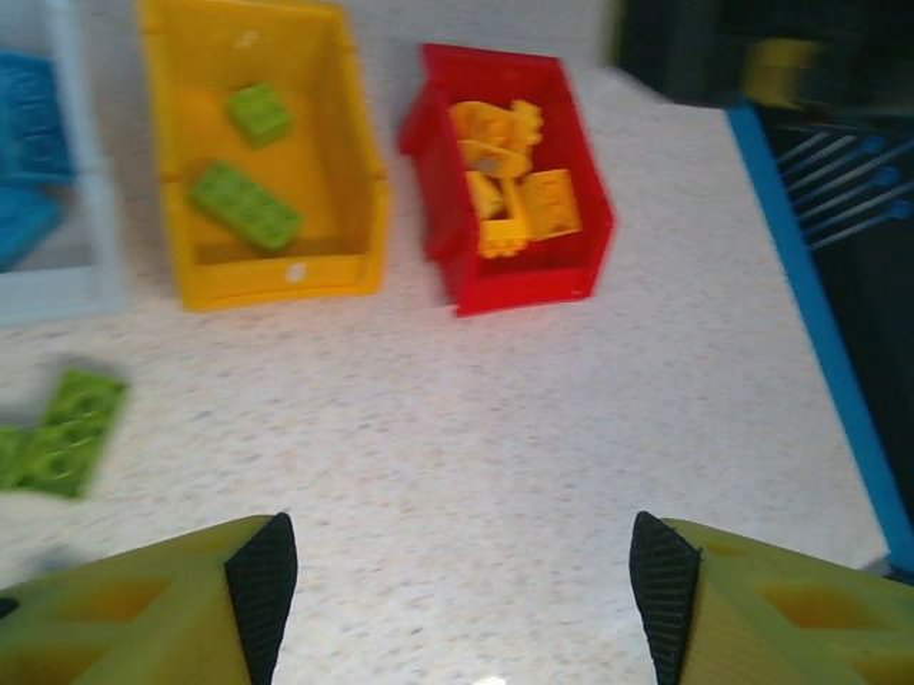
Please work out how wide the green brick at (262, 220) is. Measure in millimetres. roughly 34 mm
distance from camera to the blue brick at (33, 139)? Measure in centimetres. roughly 29.0 cm
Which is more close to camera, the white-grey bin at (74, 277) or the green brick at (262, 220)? the white-grey bin
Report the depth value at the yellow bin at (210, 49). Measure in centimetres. roughly 34.7 cm
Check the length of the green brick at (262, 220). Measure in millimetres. roughly 64 mm
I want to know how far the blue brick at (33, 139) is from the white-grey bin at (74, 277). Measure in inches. roughly 3.1 in
